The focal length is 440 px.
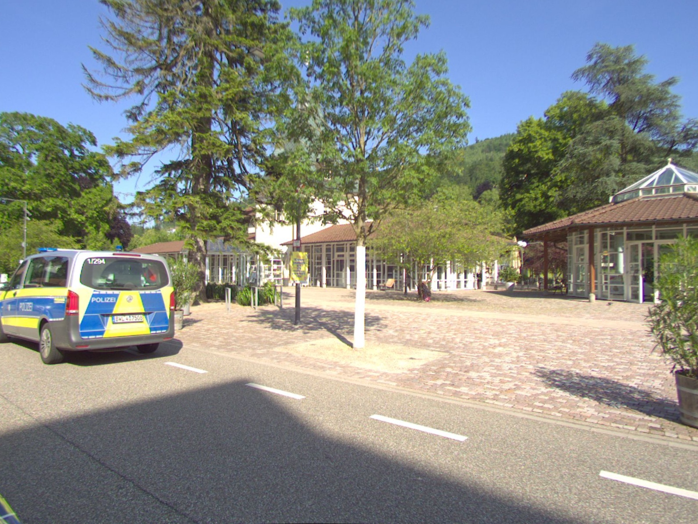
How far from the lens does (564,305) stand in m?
18.9

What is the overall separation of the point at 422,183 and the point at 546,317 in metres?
7.96

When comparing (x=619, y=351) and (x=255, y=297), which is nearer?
(x=619, y=351)

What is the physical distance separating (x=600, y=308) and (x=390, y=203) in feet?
43.0

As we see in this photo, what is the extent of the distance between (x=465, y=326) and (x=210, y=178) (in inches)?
469

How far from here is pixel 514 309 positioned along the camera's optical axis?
16732mm

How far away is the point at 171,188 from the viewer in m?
16.8

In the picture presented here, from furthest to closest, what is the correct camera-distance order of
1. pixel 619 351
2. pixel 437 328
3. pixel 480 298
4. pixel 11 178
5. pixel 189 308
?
pixel 11 178 → pixel 480 298 → pixel 437 328 → pixel 619 351 → pixel 189 308

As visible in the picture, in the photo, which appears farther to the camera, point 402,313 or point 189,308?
point 402,313

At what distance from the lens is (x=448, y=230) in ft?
64.1

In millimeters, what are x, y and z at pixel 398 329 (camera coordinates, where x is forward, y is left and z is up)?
(11265, -1236, -1665)

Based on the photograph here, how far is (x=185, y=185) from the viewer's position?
19.2 m

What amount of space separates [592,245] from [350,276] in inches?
608

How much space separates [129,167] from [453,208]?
1415cm

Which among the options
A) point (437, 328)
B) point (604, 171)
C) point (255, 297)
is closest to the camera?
point (437, 328)

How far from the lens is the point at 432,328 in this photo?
11414 mm

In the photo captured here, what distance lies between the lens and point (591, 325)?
11.8 metres

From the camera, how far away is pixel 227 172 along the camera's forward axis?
1865 cm

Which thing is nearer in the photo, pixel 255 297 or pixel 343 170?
pixel 343 170

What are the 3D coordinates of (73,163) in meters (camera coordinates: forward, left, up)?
(51.62, 34.22, 11.86)

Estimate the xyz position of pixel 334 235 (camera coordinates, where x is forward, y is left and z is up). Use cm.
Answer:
(3262, 110, 197)

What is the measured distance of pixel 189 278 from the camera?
23.7ft

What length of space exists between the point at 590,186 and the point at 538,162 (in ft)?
62.5
